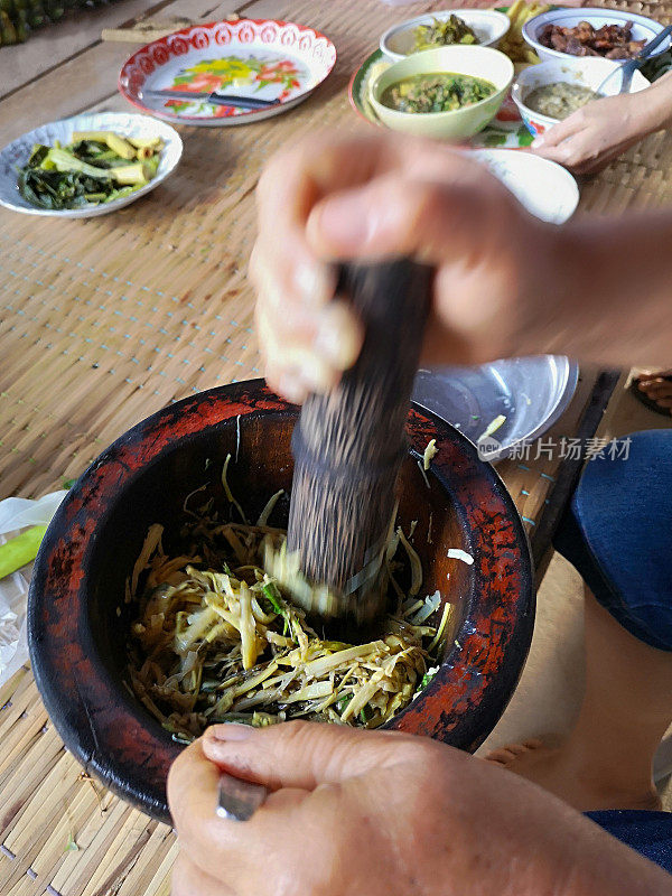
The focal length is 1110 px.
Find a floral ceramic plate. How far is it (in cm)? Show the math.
Location: (226, 71)
Edge pixels: (119, 84), (334, 55)
Size in the image = sqrt((334 - 119)^2 + (84 - 55)^2) = 217 px
True size: about 25.6 cm
Distance from the camera = focal length * true size / size in the image = 1110 * 25.6 / 217 = 130.9 cm
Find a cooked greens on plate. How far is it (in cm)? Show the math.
Location: (89, 169)
Edge pixels: (18, 185), (160, 154)
Size in the image = sqrt((160 - 18)^2 + (185 - 154)^2) = 145 px
True size: about 14.9 cm
Distance from the camera = focal length * true size / size in the image = 1110 * 14.9 / 145 = 114.1 cm
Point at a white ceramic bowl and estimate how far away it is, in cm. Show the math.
Location: (446, 64)
Edge pixels: (375, 110), (512, 73)
Size in the image = sqrt((512 - 375)^2 + (110 - 73)^2) = 142 px
True size: about 15.4 cm
Distance from the camera = focal length * true size / size in the image = 1110 * 15.4 / 142 = 120.4 cm
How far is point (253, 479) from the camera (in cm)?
80.3
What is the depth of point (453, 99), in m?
1.18
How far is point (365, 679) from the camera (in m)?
0.72
